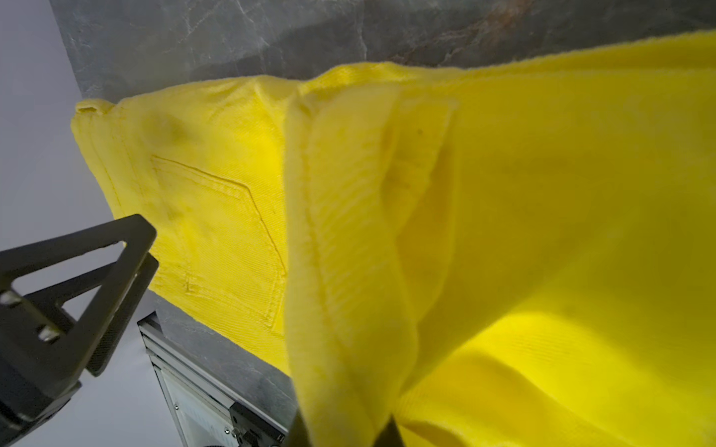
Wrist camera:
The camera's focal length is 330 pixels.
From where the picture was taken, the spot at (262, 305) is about 24 centimeters away.
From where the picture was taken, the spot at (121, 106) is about 24 centimeters away.
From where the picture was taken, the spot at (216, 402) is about 42 centimeters away.
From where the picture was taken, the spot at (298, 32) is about 17 centimeters away.
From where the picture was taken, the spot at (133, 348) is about 48 centimeters away.
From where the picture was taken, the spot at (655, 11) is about 11 centimeters away.
